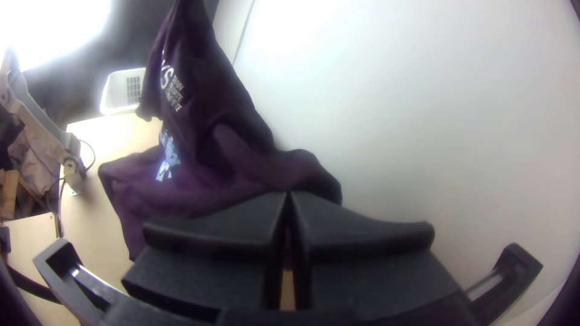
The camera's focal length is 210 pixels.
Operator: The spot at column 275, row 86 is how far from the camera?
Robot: 33.5 inches.
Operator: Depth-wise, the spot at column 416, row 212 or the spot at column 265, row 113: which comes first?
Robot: The spot at column 416, row 212.
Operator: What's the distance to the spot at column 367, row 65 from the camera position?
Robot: 20.9 inches.
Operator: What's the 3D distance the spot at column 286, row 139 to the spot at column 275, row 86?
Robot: 8.8 inches.
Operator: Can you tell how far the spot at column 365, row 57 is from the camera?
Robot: 20.9 inches.
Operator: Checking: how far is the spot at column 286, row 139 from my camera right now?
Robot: 33.5 inches.
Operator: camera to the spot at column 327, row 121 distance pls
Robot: 26.7 inches.
